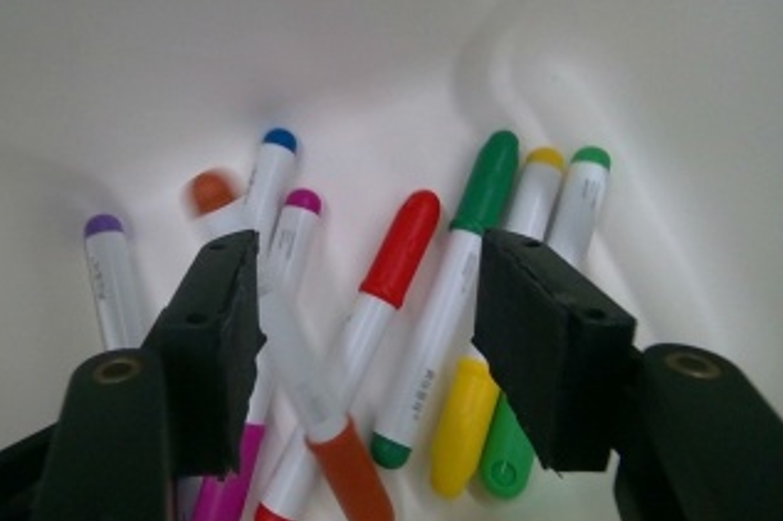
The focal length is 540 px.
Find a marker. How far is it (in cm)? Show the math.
Location: (487, 183)
Edge pixels: (384, 464), (508, 133)
Span in the image = √((508 - 384)² + (464 - 133)²) = 353 px
Physical span ≈ 13.7 cm
Depth = focal length × physical span / span in the image = 540 × 13.7 / 353 = 21.0 cm
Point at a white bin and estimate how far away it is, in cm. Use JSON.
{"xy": [40, 72], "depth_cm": 15.6}
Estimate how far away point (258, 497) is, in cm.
19.6
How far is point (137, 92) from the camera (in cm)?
17.8
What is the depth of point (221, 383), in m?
0.07
